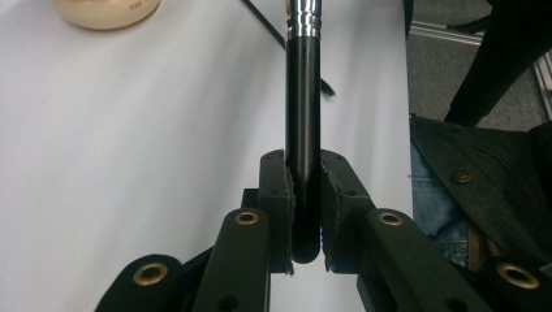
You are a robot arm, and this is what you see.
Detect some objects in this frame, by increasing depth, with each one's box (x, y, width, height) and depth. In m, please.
- thin black stick: [242, 0, 94, 96], 0.239 m
- black chair: [445, 0, 107, 126], 0.332 m

